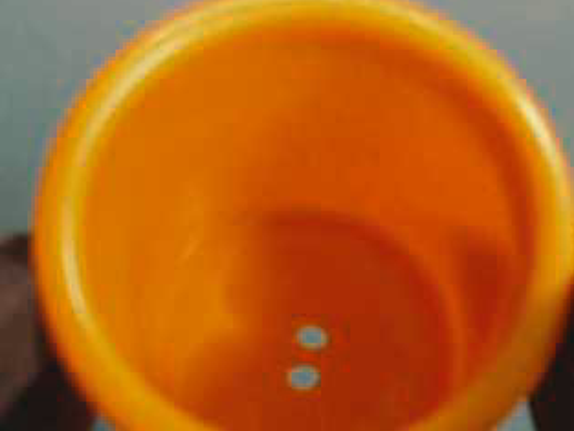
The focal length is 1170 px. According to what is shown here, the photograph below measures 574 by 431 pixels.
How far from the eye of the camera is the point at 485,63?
0.13 meters

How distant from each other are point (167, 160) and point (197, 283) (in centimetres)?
2.4

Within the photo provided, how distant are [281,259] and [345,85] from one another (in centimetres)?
3.3

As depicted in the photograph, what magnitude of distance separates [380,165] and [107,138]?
4.2 centimetres

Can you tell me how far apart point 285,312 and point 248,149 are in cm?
2.6

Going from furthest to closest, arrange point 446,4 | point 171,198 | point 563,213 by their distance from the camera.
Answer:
point 446,4 → point 171,198 → point 563,213

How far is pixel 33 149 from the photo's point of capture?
0.23 meters

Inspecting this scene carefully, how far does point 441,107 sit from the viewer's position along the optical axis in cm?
13.5

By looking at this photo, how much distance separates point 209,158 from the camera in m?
0.15

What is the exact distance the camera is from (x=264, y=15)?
0.426 ft

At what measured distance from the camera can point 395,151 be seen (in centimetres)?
14.8

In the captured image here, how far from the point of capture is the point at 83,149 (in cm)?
12.2

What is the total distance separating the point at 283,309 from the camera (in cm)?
16.3

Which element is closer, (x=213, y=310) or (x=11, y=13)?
(x=213, y=310)

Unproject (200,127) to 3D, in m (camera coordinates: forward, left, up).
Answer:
(0.143, 0.011, 0.011)

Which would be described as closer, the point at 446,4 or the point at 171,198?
the point at 171,198

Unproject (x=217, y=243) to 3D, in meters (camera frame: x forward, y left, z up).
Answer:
(0.161, 0.010, -0.004)

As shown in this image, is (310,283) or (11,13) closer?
(310,283)

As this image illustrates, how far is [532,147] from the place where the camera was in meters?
0.12

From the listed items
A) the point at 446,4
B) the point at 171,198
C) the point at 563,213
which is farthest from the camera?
the point at 446,4

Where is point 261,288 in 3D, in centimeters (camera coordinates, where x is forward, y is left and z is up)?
(16.3, 0.4, -1.0)
